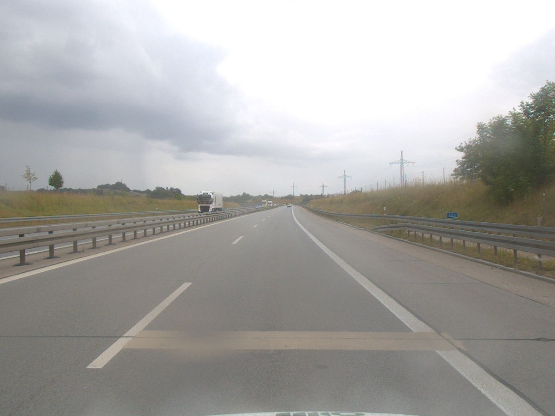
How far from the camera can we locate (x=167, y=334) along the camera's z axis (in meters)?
6.68

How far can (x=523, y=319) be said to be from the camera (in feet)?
25.5

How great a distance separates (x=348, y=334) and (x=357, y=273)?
21.0 feet

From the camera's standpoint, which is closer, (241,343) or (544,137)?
(241,343)

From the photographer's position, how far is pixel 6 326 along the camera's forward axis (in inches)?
278

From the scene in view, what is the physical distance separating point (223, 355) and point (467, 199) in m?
28.9

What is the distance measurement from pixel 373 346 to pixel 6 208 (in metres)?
50.7

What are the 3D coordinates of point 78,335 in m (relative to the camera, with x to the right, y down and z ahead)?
(-2.33, 1.42, 6.63)

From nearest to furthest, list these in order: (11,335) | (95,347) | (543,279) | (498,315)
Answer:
(95,347)
(11,335)
(498,315)
(543,279)

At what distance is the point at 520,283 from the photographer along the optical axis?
37.5ft

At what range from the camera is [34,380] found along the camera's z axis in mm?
4952

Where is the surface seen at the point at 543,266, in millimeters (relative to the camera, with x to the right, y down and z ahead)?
(6251, 1301, 13035)

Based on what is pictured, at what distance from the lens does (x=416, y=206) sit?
4046cm

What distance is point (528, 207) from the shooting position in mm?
24248

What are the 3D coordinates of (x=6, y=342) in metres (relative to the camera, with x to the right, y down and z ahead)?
(-3.01, 1.42, 6.30)

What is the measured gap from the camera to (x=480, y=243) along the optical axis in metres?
17.1

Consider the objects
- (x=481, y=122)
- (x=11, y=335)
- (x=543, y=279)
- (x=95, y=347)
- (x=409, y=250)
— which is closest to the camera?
(x=95, y=347)

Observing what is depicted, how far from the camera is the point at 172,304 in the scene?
874cm

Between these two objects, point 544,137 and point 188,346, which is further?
point 544,137

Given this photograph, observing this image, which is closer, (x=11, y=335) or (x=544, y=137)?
(x=11, y=335)

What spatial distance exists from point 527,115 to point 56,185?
67.0 meters

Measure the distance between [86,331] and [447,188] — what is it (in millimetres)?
34884

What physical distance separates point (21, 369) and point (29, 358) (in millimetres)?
430
